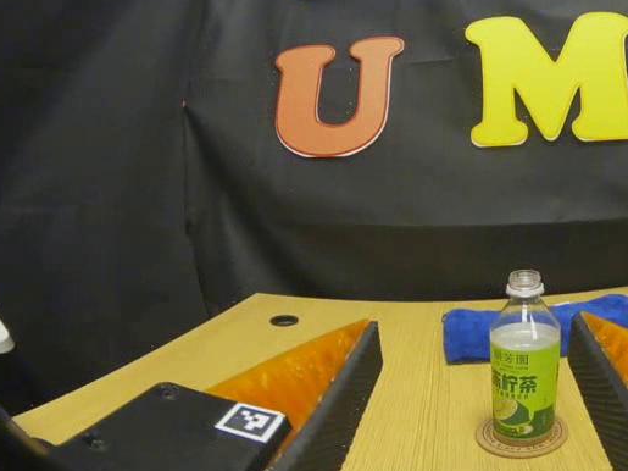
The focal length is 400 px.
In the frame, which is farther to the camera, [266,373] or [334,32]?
[334,32]

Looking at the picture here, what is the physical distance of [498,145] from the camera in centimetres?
56.9

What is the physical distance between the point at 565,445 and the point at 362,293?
51.9 cm

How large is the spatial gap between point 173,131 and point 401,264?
59.3 centimetres

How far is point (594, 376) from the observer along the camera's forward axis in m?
0.10

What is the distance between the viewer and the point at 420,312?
0.64 m

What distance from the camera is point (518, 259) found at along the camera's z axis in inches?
23.45

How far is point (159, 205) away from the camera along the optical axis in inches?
32.11

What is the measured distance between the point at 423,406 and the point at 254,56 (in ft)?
2.66

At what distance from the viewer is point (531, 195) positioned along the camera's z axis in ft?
1.83

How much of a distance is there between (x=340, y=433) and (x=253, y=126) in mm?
761

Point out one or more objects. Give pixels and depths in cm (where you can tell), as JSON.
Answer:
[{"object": "water bottle", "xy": [524, 355]}, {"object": "round coaster", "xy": [523, 449], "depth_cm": 25.9}]

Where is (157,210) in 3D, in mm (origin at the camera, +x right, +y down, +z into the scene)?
(-353, -42, 815)

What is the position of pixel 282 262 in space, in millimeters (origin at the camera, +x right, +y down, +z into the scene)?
(-69, 66, 820)

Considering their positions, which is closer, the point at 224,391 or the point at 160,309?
the point at 224,391

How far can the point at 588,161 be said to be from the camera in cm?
50.2

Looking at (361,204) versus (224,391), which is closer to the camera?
(224,391)

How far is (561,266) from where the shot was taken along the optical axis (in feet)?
1.87
